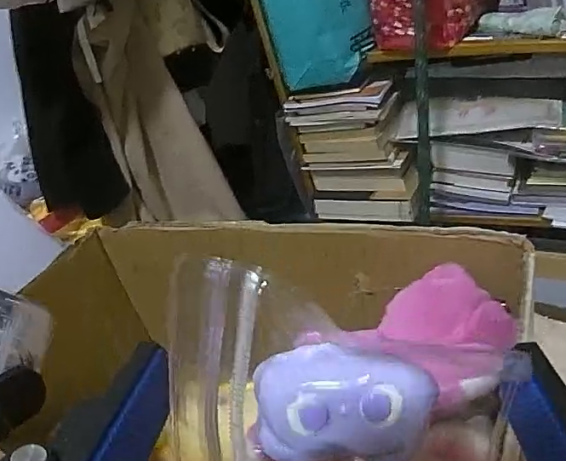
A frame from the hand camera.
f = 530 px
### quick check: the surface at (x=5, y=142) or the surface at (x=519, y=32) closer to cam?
The surface at (x=519, y=32)

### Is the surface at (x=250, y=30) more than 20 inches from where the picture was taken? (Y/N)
Y

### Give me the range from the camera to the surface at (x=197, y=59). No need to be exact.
41 inches

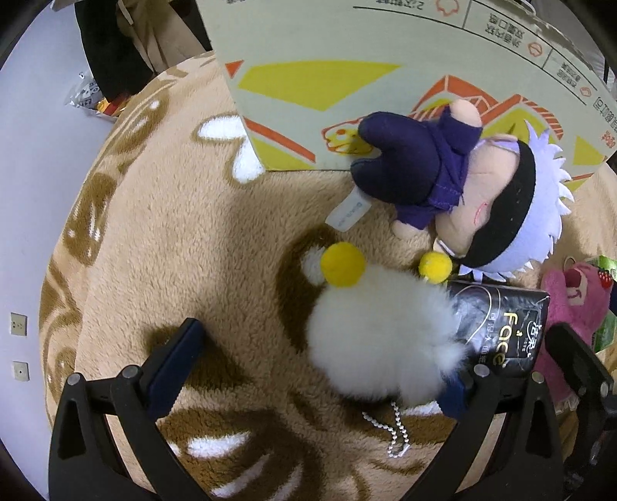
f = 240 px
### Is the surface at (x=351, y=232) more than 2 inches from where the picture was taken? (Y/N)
Y

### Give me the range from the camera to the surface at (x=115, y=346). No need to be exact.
4 inches

